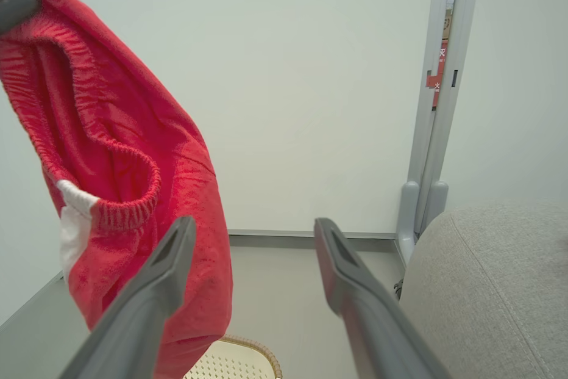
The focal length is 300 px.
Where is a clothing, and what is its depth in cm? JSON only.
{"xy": [113, 132], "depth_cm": 16.6}
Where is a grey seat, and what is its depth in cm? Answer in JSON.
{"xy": [521, 326], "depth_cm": 26.4}
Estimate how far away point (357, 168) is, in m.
0.77
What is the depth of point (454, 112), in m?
0.66
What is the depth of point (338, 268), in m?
0.09
